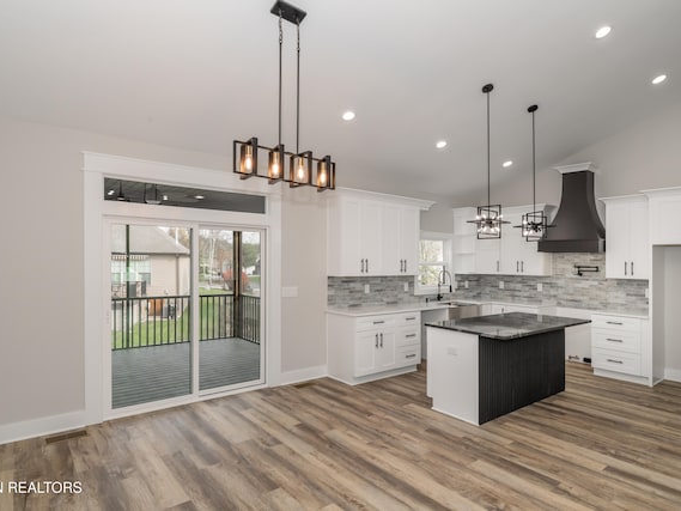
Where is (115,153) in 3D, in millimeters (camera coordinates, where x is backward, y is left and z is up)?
(-4389, 2323, 1053)

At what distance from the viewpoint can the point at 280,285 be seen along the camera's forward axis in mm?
5544

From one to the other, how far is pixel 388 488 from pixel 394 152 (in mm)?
4272

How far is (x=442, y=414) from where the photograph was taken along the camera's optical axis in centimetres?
443

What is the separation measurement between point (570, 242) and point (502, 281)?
1754 millimetres

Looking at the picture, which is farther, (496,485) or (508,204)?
(508,204)

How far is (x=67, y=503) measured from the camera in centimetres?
291

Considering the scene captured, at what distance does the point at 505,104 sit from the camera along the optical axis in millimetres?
5017

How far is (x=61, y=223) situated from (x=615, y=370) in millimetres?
7030

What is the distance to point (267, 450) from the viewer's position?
11.9 feet

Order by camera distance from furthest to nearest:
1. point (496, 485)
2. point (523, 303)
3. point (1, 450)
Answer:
point (523, 303) > point (1, 450) > point (496, 485)

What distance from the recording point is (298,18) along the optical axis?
3256 millimetres

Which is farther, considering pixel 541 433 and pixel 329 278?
pixel 329 278

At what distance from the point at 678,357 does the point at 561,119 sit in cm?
372

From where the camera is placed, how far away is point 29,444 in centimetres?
382

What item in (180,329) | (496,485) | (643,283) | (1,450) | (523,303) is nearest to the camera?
(496,485)

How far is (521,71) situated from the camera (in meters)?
4.38

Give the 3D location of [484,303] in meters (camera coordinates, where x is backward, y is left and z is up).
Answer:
(-7.47, -2.63, -0.87)

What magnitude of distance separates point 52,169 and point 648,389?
289 inches

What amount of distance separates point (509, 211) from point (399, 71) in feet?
13.8

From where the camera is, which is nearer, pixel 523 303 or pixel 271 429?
pixel 271 429

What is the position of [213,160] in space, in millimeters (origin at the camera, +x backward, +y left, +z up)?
(-5025, 1512, 1131)

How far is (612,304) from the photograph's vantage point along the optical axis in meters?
6.32
